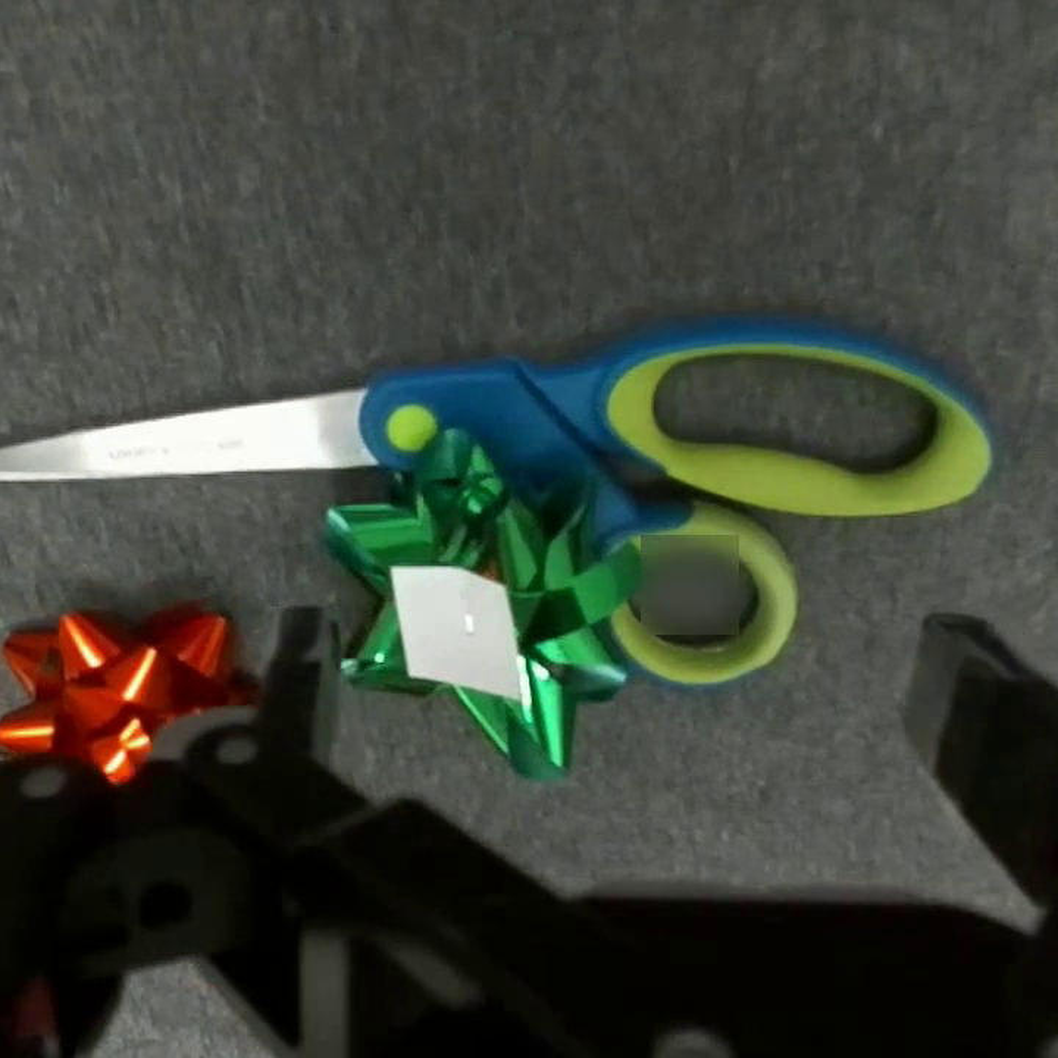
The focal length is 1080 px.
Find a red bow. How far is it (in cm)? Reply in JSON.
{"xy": [118, 678], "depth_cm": 21.9}
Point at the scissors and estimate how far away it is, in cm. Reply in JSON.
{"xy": [556, 416], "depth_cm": 20.7}
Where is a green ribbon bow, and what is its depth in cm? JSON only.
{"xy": [451, 519], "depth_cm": 20.2}
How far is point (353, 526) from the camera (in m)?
0.212
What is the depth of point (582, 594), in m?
0.198
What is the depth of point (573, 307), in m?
0.206
